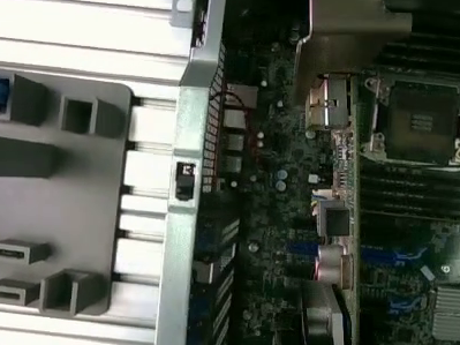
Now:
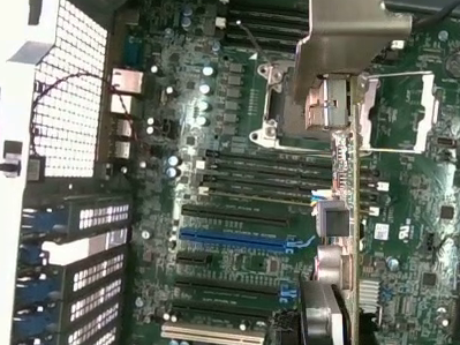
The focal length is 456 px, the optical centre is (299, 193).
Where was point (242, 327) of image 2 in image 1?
hidden
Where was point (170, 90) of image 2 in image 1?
[280, 104]
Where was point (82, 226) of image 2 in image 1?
[222, 243]
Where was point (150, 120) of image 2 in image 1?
[260, 134]
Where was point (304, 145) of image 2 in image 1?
[412, 158]
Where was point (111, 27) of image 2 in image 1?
[228, 42]
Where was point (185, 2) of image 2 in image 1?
[291, 17]
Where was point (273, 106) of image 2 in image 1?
[381, 120]
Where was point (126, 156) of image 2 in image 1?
[237, 170]
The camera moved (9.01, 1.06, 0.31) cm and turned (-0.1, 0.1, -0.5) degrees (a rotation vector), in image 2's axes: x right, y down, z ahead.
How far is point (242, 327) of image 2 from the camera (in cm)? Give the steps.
Match in image 1: hidden, so can't triangulate
Depth ≈ 38.0 cm
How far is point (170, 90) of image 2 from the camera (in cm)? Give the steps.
Match in image 1: (280, 104)
Lens distortion: small
Corrected for the turn = (280, 104) rotated by (0.1, -0.1, 0.5) degrees = (280, 103)
Disparity in x = 280 - 170 = 110 px
Pixels from centre = 280 - 299 = -19 px
Depth = (focal length * move right - pixels from centre * move ahead) / disparity = (456 * 9.01 - (-19) * 0.31) / 110 = (4108.56 - (-5.89)) / 110 = 4114.45 / 110 = 37.4 cm
